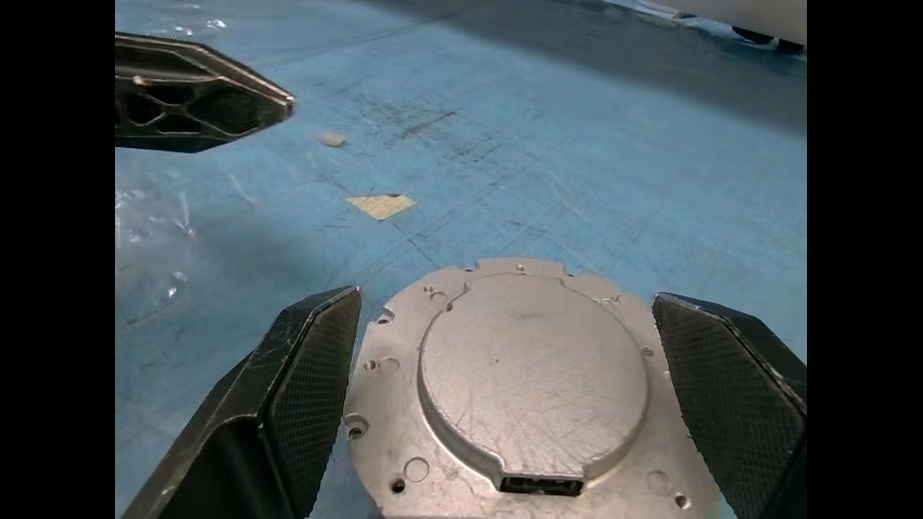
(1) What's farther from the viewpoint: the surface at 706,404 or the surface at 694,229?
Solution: The surface at 694,229, I'd say.
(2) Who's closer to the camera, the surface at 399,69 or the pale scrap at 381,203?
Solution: The pale scrap at 381,203, by the look of it.
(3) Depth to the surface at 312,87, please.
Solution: 34.0 centimetres from the camera.
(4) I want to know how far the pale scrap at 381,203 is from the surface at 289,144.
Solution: Approximately 8.8 centimetres.
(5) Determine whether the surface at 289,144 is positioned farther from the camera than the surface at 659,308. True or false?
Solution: true
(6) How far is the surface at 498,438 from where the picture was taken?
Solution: It's about 8.1 centimetres away.
